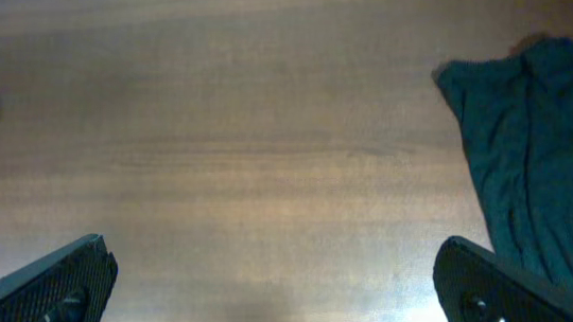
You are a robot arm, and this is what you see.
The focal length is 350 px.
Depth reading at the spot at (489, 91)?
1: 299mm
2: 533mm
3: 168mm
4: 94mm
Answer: 2: 533mm
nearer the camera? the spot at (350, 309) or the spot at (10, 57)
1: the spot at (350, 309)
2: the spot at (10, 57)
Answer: 1: the spot at (350, 309)
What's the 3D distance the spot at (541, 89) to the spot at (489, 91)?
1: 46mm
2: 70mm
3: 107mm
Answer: 2: 70mm
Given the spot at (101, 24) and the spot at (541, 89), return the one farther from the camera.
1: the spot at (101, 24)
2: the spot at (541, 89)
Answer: 1: the spot at (101, 24)
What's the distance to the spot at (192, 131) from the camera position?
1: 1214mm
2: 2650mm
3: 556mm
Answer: 3: 556mm
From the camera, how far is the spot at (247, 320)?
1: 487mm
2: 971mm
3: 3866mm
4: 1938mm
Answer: 1: 487mm
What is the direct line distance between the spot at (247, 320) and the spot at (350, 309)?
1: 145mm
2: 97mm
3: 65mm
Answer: 1: 145mm
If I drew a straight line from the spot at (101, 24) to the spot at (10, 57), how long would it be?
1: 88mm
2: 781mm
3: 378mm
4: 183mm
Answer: 4: 183mm
